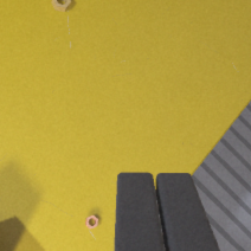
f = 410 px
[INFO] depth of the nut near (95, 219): 35.8 cm
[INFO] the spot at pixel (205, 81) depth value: 43.4 cm
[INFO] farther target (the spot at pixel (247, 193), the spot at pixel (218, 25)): the spot at pixel (247, 193)
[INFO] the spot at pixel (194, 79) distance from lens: 43.0 cm
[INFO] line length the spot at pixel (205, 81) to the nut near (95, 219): 18.5 cm
